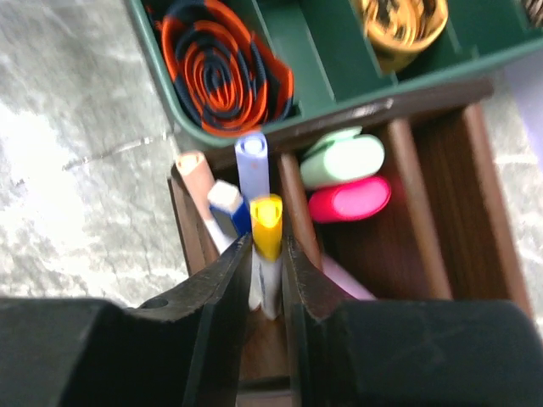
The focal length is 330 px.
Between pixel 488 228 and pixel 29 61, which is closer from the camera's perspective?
pixel 488 228

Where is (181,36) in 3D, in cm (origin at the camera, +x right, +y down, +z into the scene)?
(-5.6, -9.6, 19.2)

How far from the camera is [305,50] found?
0.261 meters

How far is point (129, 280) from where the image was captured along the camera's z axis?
227 millimetres

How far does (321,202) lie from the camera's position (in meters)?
0.139

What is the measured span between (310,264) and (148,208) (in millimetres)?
163

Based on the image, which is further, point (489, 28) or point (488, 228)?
point (489, 28)

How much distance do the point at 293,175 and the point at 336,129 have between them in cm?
2.6

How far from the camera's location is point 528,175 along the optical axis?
0.299m

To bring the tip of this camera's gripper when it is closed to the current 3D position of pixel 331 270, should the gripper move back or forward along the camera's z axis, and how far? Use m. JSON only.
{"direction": "forward", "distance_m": 0.020}

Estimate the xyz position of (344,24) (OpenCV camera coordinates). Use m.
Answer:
(0.043, -0.115, 0.214)

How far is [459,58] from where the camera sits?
21.3 cm

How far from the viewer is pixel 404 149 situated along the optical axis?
128mm

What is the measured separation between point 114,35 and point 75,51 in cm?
2.9

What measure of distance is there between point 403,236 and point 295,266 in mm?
55

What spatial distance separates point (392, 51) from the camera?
211 mm

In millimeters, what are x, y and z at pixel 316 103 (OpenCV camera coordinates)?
(30, -77, 259)

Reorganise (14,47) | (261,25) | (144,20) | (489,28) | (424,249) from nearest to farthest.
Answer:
(424,249) → (144,20) → (261,25) → (14,47) → (489,28)

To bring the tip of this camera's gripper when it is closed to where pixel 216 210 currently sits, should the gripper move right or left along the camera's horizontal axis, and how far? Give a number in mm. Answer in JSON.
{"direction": "left", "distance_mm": 20}

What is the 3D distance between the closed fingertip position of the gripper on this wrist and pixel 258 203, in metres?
0.028

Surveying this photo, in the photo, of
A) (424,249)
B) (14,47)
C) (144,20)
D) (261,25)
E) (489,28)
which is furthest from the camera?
(489,28)

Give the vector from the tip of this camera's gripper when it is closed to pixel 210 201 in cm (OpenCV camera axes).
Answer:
(-2.3, -1.9, -0.9)

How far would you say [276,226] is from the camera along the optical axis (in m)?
0.126

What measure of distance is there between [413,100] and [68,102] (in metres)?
0.223

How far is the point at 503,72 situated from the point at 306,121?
272 millimetres

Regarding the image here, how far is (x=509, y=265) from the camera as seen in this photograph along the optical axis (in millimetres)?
132

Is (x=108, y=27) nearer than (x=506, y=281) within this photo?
No
